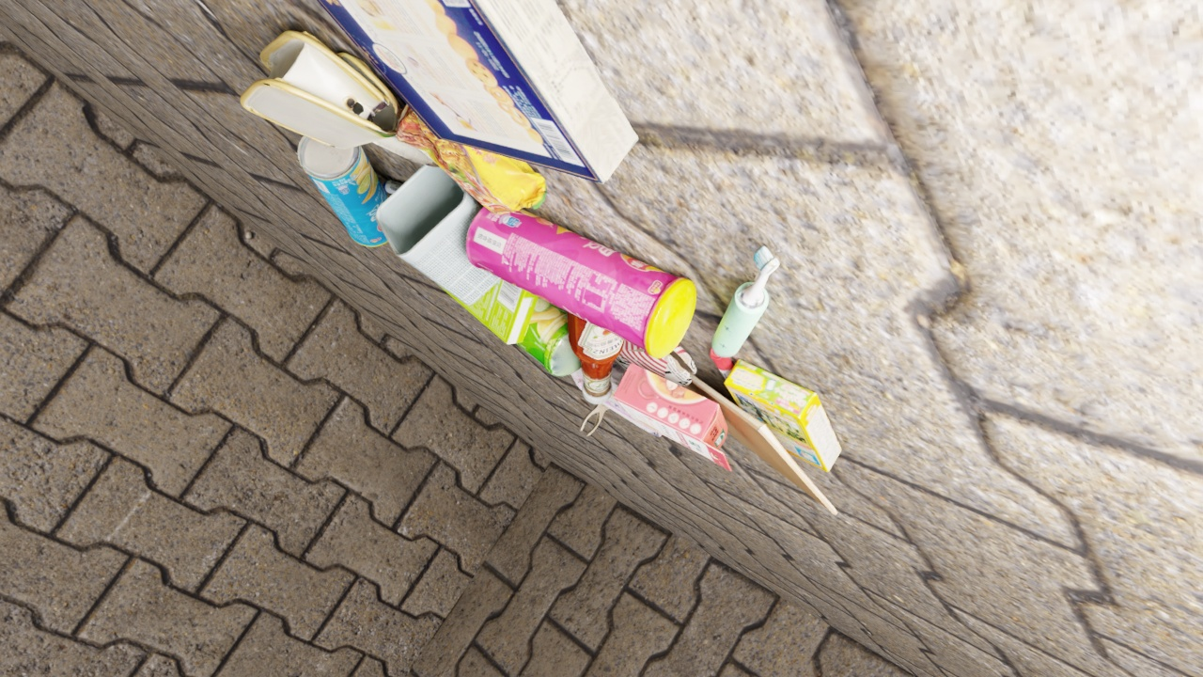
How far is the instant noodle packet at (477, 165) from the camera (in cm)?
72.1
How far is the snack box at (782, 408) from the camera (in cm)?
85.5
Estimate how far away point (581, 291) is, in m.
0.732
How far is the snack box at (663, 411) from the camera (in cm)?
90.6
